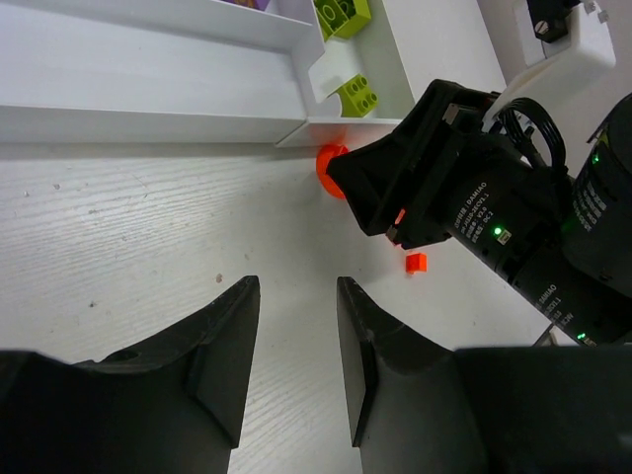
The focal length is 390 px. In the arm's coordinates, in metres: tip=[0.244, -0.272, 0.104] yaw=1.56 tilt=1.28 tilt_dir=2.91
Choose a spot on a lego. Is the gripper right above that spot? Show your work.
Lego: pixel (358, 98)
Where the gripper would land: (204, 314)
Error right in the image ≈ 0.107 m
Error up in the image ≈ 0.188 m
Image right, in the arm's axes = (cos(yaw), sin(yaw)) = (cos(1.56), sin(1.56)) = (0.011, 1.000)
Image up, in the arm's axes = (-sin(yaw), cos(yaw)) = (-1.000, 0.011)
Move = error right × image right + error up × image up = 0.107 × (0.011, 1.000) + 0.188 × (-1.000, 0.011) = (-0.187, 0.109) m
Target = tip + move = (0.244, -0.272) + (-0.187, 0.109) = (0.057, -0.163) m
Distance to move = √((-0.187)² + 0.109²) = 0.216 m
Lined up (within 0.02 m)? 0.216 ≥ 0.02, so no
